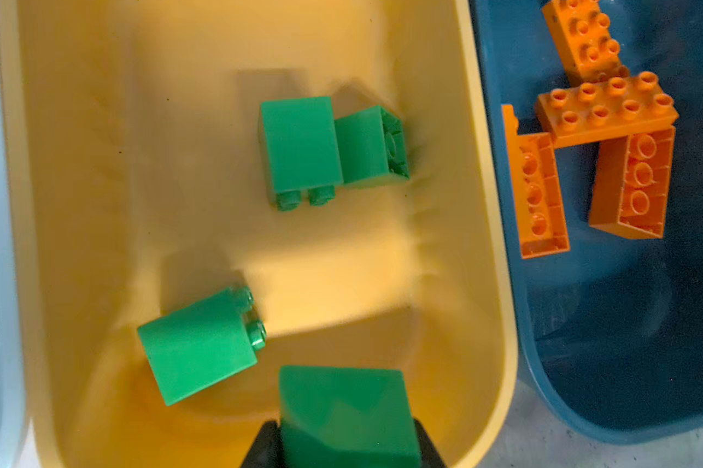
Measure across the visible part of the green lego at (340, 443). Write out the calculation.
Actual size ≈ 2.7 cm
Opposite edges: (282, 443), (417, 443)
Apparent size = 417 - 282 = 135 px
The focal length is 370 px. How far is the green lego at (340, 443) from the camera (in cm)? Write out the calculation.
Depth = focal length · actual size / apparent size = 370 · 2.7 / 135 = 7.4 cm
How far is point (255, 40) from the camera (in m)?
0.188
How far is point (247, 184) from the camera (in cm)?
18.3
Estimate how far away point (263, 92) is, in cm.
18.8
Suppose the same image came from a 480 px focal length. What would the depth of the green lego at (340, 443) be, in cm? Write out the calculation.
Depth = focal length · actual size / apparent size = 480 · 2.7 / 135 = 9.6 cm
